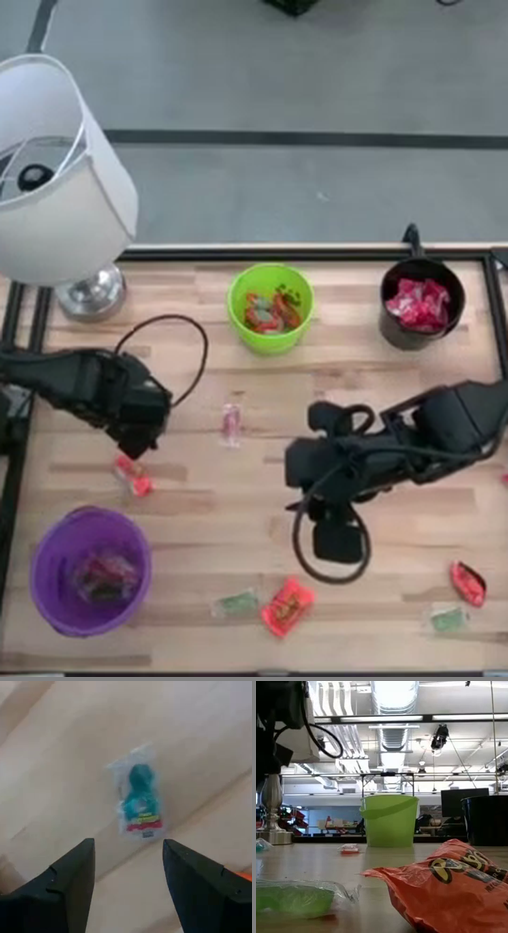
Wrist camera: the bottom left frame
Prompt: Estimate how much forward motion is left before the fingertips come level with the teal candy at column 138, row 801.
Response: I'd say 2.5 in.

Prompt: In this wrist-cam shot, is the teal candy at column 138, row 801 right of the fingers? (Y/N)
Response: Y

